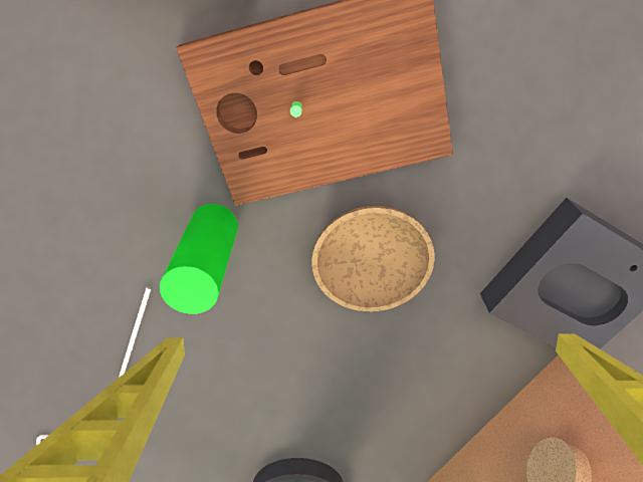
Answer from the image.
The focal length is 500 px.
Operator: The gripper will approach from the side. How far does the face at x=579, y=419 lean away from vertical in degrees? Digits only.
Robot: 0
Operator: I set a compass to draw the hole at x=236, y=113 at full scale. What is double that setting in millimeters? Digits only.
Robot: 24
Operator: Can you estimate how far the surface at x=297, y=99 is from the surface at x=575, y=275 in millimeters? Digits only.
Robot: 226
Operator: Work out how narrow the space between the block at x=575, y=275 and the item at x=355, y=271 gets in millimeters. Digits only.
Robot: 53
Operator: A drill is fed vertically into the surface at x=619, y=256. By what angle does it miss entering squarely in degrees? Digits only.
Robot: 0
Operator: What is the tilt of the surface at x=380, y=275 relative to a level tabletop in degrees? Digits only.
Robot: 27
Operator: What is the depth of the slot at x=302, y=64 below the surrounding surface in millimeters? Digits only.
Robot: 3
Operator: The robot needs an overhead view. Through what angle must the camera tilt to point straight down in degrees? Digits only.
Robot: 30
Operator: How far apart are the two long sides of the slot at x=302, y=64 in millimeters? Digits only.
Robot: 6
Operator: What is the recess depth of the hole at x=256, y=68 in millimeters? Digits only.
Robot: 9
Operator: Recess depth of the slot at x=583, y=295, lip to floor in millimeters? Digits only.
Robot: 9
